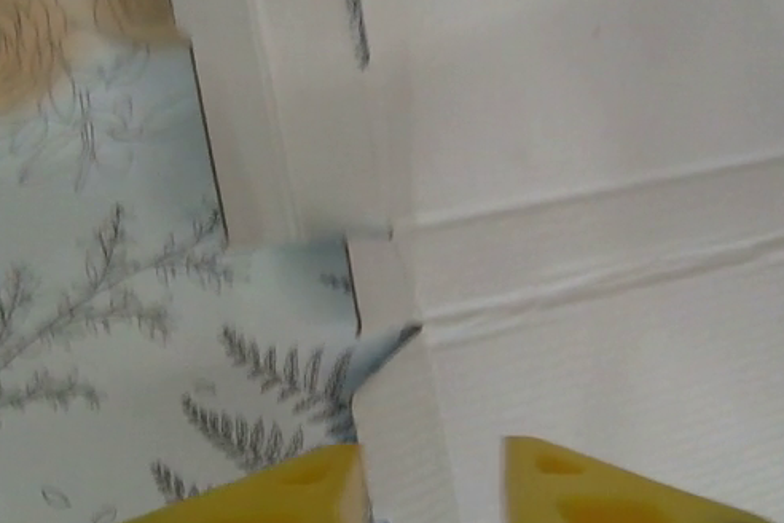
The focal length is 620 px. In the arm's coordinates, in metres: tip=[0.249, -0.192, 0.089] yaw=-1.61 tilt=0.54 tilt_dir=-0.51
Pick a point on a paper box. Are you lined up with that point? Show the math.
Paper box: at (620, 98)
Going straight down, the gripper lands at: (354, 378)
Gap right in the picture: about 0.082 m
Gap up in the picture: about 0.078 m
Picture right, in the arm's axes = (cos(yaw), sin(yaw)) = (cos(-1.61), sin(-1.61)) = (-0.039, -0.999)
Picture up, in the arm's axes = (-sin(yaw), cos(yaw)) = (0.999, -0.039)
Move = gap right * picture right + gap up * picture up = 0.082 * (-0.039, -0.999) + 0.078 * (0.999, -0.039) = (0.075, -0.085) m
New position = tip + move = (0.249, -0.192) + (0.075, -0.085) = (0.324, -0.277) m
Distance to move = sqrt(0.075^2 + (-0.085)^2) = 0.113 m
Lined up (within 0.02 m)? 0.113 >= 0.02, so no
